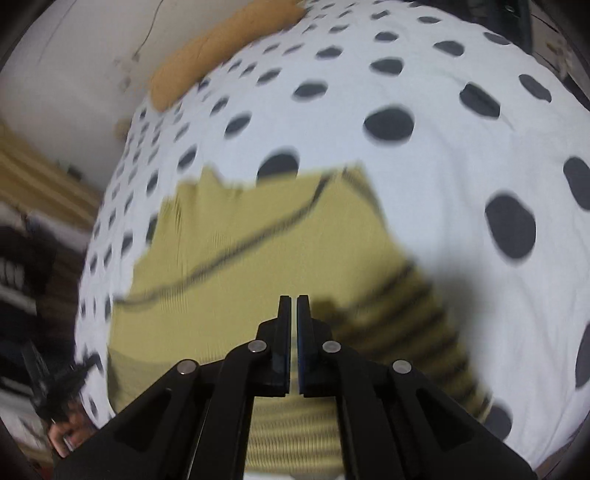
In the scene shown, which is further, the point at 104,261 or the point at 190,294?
the point at 104,261

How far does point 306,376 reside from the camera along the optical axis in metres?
0.07

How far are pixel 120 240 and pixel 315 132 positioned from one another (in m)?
0.61

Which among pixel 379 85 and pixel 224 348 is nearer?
pixel 224 348

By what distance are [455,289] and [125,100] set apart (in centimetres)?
232.1

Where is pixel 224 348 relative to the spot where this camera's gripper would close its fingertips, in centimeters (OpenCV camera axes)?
(-6.6, 6.0, 5.5)

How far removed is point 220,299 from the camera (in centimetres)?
20.3

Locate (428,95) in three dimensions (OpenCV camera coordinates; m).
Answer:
(0.188, -0.207, 0.225)

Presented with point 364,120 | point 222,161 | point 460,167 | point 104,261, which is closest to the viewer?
point 460,167

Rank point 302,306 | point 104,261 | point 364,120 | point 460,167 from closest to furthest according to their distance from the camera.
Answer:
point 302,306, point 460,167, point 364,120, point 104,261

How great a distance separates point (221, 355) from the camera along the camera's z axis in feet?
0.60

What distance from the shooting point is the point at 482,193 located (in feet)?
0.53

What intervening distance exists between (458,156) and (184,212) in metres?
0.35

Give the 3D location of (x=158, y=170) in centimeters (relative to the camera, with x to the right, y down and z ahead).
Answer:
(-39.4, -21.1, 54.8)

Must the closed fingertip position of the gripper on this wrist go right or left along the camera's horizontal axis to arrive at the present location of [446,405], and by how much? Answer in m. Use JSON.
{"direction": "right", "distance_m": 0.046}

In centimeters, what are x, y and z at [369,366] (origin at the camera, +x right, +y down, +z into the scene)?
(2.8, 4.5, 7.1)

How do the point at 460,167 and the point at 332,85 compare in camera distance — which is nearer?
the point at 460,167

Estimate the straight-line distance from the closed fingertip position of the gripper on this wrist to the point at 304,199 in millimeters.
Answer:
112

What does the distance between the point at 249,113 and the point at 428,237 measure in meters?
0.41

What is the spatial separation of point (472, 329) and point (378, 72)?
1.294 ft

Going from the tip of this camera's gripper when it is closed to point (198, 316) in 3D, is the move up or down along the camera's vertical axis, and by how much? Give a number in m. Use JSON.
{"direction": "down", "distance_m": 0.039}

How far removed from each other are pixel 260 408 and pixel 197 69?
3.955ft

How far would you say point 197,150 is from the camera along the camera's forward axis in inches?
17.85

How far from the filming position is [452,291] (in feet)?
0.51

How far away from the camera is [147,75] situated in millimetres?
1165

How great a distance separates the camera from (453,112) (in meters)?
0.20

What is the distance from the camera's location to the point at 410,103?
0.24 m
